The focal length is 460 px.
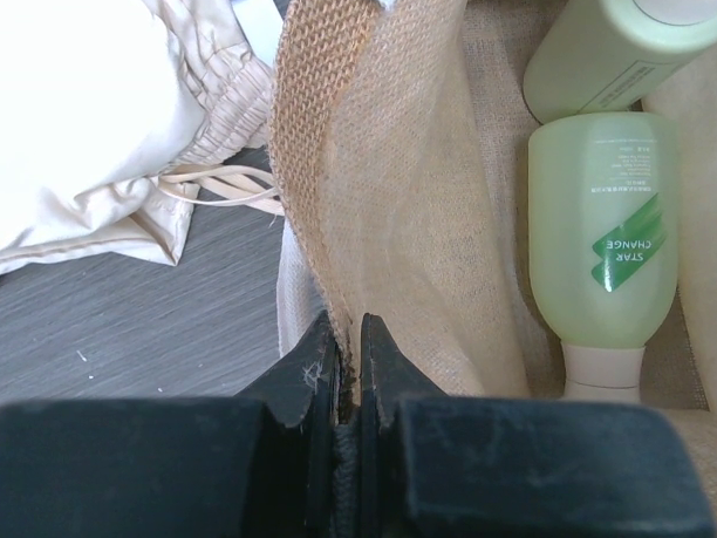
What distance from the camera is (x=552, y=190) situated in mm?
275

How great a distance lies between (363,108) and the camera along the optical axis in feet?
0.49

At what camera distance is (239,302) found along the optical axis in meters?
0.34

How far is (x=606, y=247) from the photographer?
260mm

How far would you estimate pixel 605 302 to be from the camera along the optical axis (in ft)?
0.85

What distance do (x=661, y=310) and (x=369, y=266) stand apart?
0.18 metres

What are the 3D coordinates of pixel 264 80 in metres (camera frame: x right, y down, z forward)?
(-0.059, -0.118, 0.285)

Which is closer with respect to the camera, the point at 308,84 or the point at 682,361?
the point at 308,84

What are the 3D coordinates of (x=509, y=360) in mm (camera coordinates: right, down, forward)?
(98, 60, 301)

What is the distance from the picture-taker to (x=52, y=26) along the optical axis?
0.717 ft

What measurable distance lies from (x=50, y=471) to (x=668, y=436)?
4.3 centimetres

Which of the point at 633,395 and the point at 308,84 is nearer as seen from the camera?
the point at 308,84

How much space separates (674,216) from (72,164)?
34.2 cm

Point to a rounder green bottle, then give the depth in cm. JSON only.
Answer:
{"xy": [601, 240], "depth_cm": 26.1}

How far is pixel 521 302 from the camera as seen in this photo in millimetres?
320

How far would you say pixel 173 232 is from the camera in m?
0.33

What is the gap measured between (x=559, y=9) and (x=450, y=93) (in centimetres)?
11.2

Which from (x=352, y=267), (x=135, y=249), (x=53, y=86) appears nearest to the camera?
(x=352, y=267)

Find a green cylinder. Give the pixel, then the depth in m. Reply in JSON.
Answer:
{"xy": [615, 40], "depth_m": 0.214}
